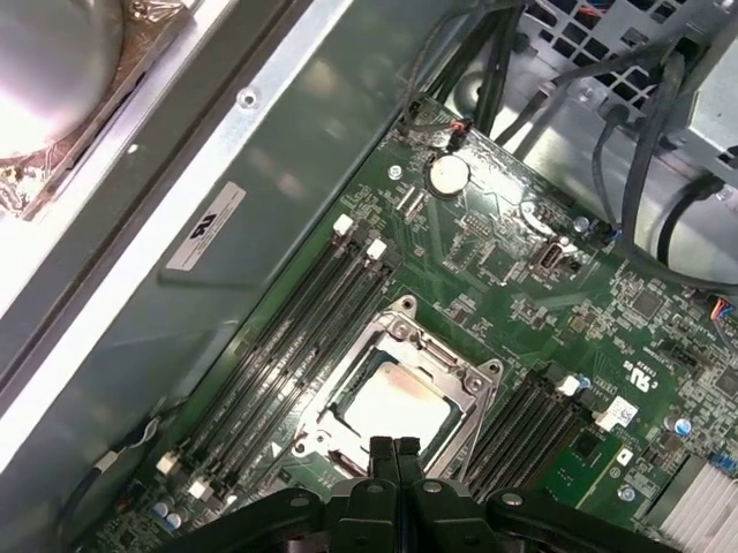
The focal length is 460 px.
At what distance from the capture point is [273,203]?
17.0 centimetres

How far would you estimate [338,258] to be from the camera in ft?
0.78

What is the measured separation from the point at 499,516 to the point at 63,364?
0.10m

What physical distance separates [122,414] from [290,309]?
90 millimetres

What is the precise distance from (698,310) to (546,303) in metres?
0.08

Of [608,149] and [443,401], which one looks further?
[608,149]

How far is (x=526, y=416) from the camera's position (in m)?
0.23

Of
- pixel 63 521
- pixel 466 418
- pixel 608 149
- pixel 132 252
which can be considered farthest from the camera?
pixel 608 149

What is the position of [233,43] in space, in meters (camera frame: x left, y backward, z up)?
(0.027, -0.092, 0.049)

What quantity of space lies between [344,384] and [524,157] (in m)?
0.16

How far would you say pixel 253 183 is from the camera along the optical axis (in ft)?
0.46

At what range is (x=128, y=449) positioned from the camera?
213 mm

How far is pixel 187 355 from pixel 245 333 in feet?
0.12

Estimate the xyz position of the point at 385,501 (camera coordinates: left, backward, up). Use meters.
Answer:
(-0.004, -0.103, -0.050)

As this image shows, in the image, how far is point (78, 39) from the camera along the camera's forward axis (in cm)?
24.3

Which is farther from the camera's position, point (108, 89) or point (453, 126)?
point (108, 89)

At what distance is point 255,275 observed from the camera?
0.21m

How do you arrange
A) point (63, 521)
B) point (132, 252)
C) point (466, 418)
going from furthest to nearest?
point (466, 418) → point (63, 521) → point (132, 252)

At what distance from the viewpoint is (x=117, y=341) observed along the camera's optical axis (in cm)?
13.0

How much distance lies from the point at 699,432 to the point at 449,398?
0.13 m

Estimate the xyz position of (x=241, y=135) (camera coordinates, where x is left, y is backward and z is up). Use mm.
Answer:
(26, -93, 30)

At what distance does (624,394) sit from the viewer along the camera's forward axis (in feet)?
0.77
